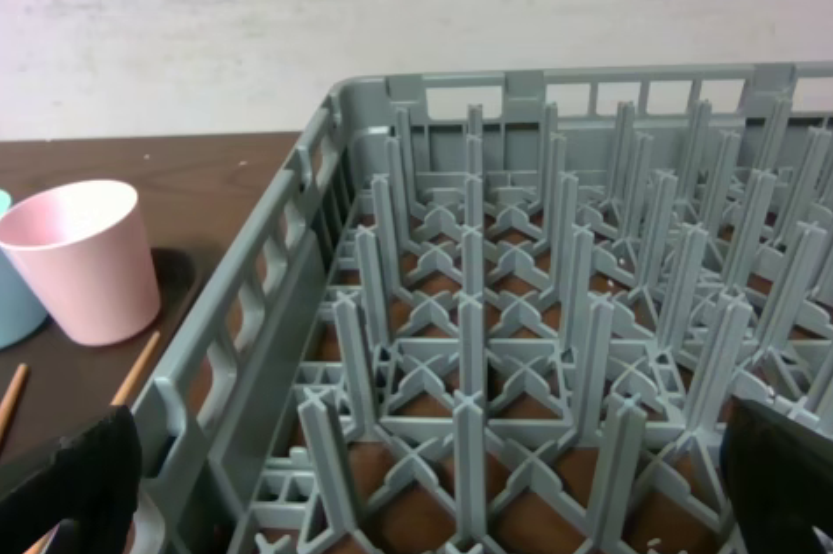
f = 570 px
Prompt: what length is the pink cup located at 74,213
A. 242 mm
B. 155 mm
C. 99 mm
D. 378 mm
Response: C.

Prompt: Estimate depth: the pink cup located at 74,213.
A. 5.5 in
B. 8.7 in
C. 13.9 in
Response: C.

